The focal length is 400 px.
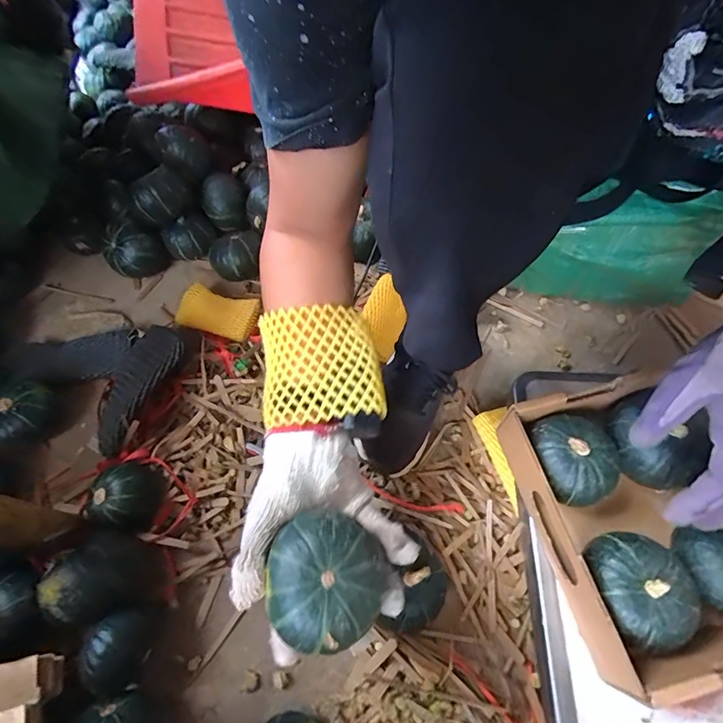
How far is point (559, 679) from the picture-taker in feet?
1.052

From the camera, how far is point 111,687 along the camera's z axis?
0.361m

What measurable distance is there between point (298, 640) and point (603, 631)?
0.735 feet

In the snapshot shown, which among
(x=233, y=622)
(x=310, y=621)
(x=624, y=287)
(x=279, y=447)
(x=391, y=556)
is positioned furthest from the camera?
(x=624, y=287)

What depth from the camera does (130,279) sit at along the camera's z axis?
64.6 cm

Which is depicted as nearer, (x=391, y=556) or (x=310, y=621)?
(x=310, y=621)

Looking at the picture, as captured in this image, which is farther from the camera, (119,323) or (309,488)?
(119,323)

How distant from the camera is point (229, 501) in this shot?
471 mm

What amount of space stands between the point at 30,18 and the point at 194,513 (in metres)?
0.677

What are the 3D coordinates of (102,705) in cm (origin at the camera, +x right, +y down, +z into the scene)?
(-23.1, 30.7, 35.8)

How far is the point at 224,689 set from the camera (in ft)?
1.310

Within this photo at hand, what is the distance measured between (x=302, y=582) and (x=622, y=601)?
241 mm

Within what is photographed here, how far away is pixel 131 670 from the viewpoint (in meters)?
0.374

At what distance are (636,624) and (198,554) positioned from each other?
41.4cm

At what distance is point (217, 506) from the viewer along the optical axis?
0.470 meters

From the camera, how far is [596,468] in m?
0.341

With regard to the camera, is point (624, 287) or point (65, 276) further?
point (65, 276)

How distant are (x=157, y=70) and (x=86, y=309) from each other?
394mm

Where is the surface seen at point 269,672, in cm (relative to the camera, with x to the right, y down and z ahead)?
(-9.3, 31.2, 40.4)

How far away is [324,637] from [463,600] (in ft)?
0.746

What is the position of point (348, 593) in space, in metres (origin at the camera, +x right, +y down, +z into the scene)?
(-0.008, 0.153, 0.265)

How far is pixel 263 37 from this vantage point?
0.201 metres

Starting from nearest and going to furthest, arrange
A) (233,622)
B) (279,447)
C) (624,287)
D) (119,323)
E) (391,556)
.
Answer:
(391,556) → (279,447) → (233,622) → (624,287) → (119,323)
